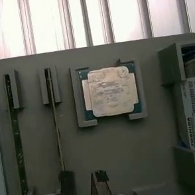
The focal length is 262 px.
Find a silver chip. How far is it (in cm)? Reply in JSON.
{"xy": [110, 91], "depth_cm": 23.7}
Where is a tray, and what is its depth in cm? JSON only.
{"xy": [120, 158], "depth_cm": 24.8}
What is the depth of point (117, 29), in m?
0.26
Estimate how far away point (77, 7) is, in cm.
26.1
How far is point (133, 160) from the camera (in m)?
0.25
